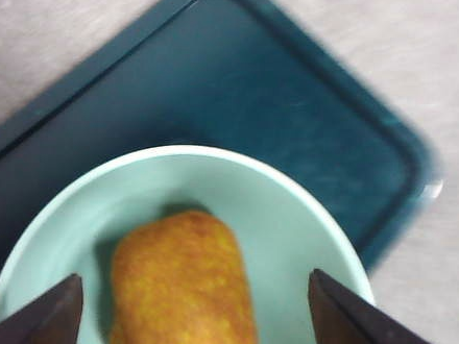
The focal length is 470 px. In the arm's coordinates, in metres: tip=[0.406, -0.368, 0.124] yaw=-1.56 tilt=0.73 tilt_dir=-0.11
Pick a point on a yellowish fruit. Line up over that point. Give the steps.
Yellowish fruit: at (185, 312)
Spot straight below the gripper: (187, 301)
Offset right in the picture ≈ -0.001 m
Offset up in the picture ≈ -0.004 m
Picture right, in the arm's axes = (cos(yaw), sin(yaw)) = (cos(-1.56), sin(-1.56)) = (0.011, -1.000)
Picture up, in the arm's axes = (-sin(yaw), cos(yaw)) = (1.000, 0.011)
Move = offset right × picture right + offset up × picture up = -0.001 × (0.011, -1.000) + (-0.004) × (1.000, 0.011) = (-0.004, 0.001) m
New position = tip + move = (0.406, -0.368) + (-0.004, 0.001) = (0.402, -0.367) m
Distance to move = √((-0.004)² + 0.001²) = 0.004 m
Lined up before the move (within 0.02 m)? 0.004 < 0.02, so yes
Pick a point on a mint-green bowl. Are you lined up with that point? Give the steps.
Mint-green bowl: at (294, 223)
Spot straight below the gripper: (187, 301)
Offset right in the picture ≈ 0.040 m
Offset up in the picture ≈ 0.029 m
Picture right, in the arm's axes = (cos(yaw), sin(yaw)) = (cos(-1.56), sin(-1.56)) = (0.011, -1.000)
Picture up, in the arm's axes = (-sin(yaw), cos(yaw)) = (1.000, 0.011)
Move = offset right × picture right + offset up × picture up = 0.040 × (0.011, -1.000) + 0.029 × (1.000, 0.011) = (0.029, -0.040) m
New position = tip + move = (0.406, -0.368) + (0.029, -0.040) = (0.435, -0.408) m
Distance to move = √(0.029² + (-0.040)²) = 0.049 m
Lined up (within 0.02 m)? 0.049 ≥ 0.02, so no
